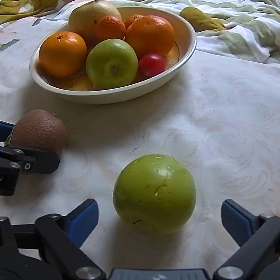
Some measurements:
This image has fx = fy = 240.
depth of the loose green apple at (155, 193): 12.0 centimeters
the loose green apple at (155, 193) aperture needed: 4.5 centimeters
